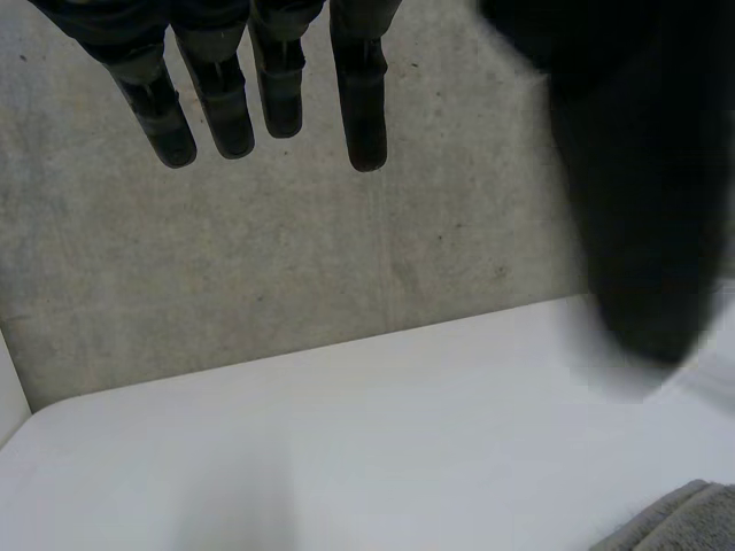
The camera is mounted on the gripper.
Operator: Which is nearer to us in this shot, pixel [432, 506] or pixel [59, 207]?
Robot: pixel [432, 506]
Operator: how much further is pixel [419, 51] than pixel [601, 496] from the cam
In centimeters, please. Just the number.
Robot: 28.5
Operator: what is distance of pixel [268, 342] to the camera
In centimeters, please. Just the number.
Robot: 73.9
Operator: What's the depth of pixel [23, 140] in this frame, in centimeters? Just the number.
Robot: 58.8
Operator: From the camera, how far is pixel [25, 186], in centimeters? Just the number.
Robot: 60.1
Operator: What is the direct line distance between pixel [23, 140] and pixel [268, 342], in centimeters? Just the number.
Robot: 43.5
